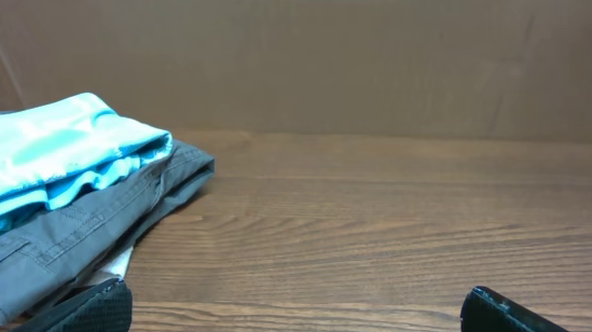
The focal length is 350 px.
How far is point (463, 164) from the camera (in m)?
0.541
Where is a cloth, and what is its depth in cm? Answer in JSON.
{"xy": [47, 253], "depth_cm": 25.4}
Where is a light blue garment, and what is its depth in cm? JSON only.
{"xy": [43, 151], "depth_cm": 31.6}
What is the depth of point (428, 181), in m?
0.490
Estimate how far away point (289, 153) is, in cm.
54.6
